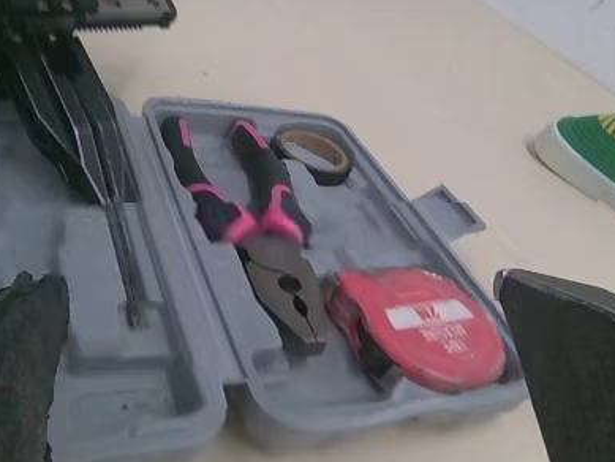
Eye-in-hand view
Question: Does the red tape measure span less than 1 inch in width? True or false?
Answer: False

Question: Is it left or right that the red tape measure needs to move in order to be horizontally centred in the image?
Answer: left

